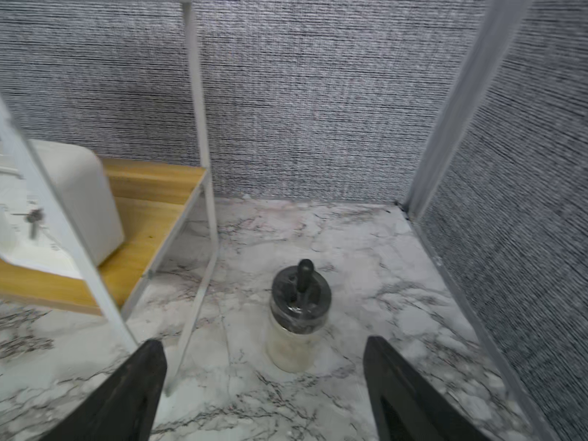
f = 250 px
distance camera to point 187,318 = 33.6 cm
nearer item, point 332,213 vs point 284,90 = point 284,90
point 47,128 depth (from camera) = 46.4 cm
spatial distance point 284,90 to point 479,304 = 49.6 cm
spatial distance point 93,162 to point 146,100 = 37.5 cm
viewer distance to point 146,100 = 44.9 cm
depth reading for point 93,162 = 15.8 cm
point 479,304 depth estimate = 46.7 cm
